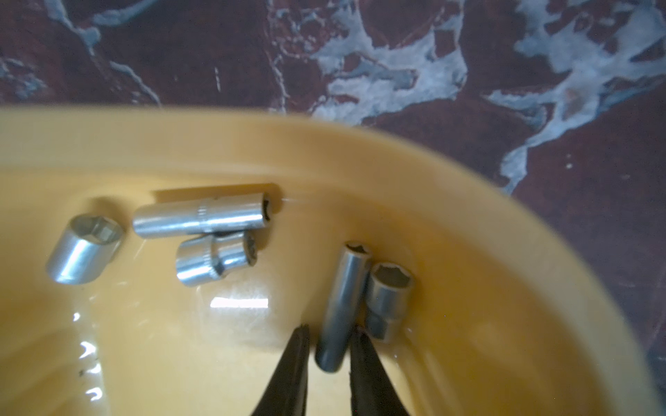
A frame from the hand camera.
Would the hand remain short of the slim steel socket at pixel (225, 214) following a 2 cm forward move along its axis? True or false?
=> False
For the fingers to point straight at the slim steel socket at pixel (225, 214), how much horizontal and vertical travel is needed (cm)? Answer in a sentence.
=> Move 3.7 cm to the left and 4.8 cm up to align with the slim steel socket at pixel (225, 214).
